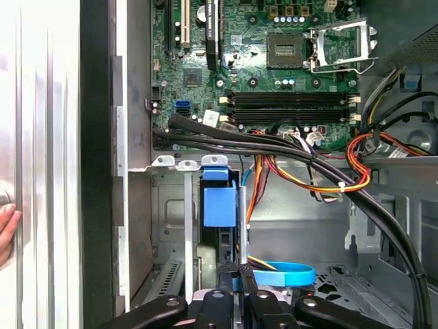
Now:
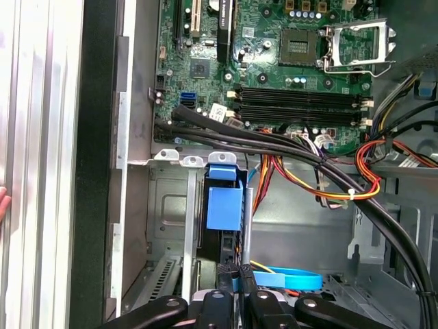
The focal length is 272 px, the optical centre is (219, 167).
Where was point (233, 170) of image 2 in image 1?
[225, 171]
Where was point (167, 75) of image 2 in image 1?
[162, 85]
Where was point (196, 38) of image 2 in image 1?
[187, 49]
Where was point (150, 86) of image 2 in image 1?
[146, 97]
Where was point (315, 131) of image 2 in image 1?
[306, 129]
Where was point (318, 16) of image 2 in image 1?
[301, 19]
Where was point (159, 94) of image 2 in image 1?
[155, 105]
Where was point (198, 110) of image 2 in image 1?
[193, 116]
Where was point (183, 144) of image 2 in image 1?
[182, 151]
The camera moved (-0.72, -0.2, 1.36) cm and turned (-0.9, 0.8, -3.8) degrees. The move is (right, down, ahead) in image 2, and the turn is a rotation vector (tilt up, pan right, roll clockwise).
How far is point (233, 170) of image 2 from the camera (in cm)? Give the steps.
Same point in image 1: (225, 171)
Lens distortion: small
Corrected for the turn = (225, 171) rotated by (0.9, -0.8, 3.8) degrees = (221, 167)
Shift in x = 221 - 233 = -12 px
Pixels from centre = 221 - 219 = 2 px
Depth = (focal length * move right - pixels from centre * move ahead) / shift = (272 * (-0.72) - 2 * 1.36) / (-12) = (-195.84 - 2.72) / (-12) = -198.56 / (-12) = 16.5 cm
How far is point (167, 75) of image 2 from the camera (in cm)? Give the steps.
Same point in image 1: (162, 85)
Lens distortion: small
Corrected for the turn = (162, 85) rotated by (0.9, -0.8, 3.8) degrees = (163, 76)
Shift in x = 163 - 167 = -4 px, too small to triangulate
Estimated depth: about 30.2 cm
